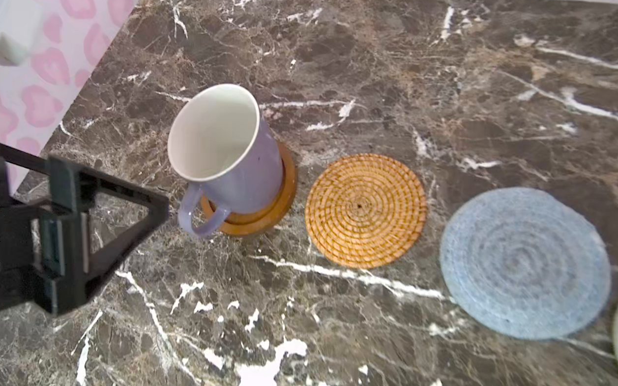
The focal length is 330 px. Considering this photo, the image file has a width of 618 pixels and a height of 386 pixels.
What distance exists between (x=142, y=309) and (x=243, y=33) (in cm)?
35.3

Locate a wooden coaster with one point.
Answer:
(287, 189)

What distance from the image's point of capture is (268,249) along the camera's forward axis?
1.066ft

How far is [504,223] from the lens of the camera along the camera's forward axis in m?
0.285

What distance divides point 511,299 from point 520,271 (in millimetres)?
21

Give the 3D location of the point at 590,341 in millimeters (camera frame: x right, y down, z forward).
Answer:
(189, 97, 249)

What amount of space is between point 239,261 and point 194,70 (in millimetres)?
269

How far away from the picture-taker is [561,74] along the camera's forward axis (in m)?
0.333

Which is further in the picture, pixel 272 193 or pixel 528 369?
pixel 272 193

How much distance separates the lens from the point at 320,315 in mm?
290

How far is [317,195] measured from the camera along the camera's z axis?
1.087 feet

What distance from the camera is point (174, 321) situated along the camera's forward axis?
1.031ft

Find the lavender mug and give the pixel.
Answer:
(225, 152)

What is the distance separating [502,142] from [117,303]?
0.410 metres

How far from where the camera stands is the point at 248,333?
29.5 centimetres

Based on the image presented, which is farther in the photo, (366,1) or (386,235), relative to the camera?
(366,1)

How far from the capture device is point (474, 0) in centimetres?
38.7

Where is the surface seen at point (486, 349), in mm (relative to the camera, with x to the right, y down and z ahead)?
(129, 109, 258)

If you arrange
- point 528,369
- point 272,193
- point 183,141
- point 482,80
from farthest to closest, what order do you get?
point 482,80, point 272,193, point 183,141, point 528,369
